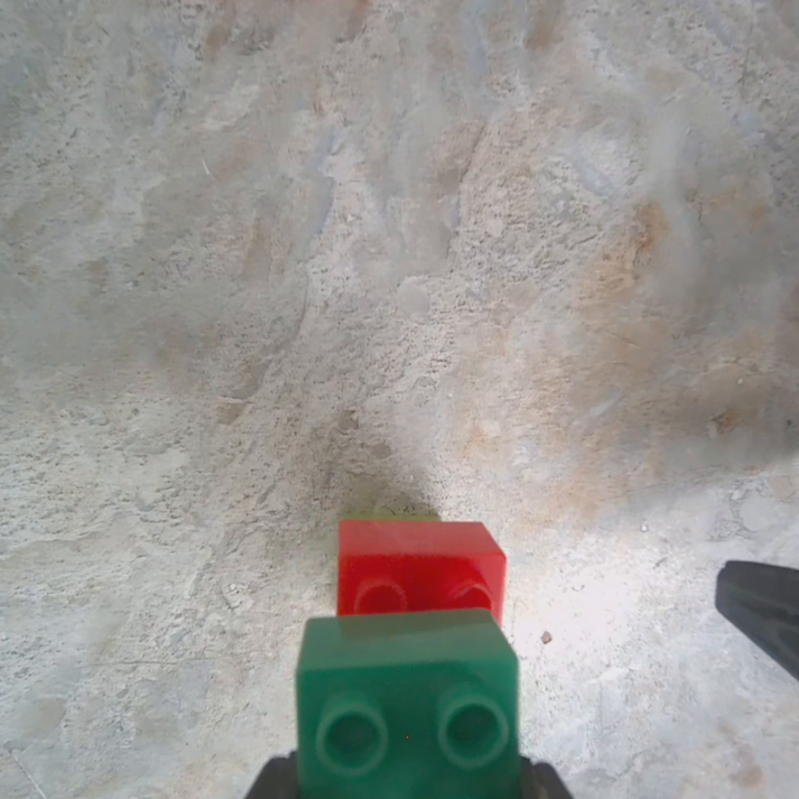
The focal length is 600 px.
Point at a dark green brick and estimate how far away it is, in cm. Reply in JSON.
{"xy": [409, 754], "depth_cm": 7.7}
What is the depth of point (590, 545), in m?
0.192
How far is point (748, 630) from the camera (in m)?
0.144
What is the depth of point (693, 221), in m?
0.176
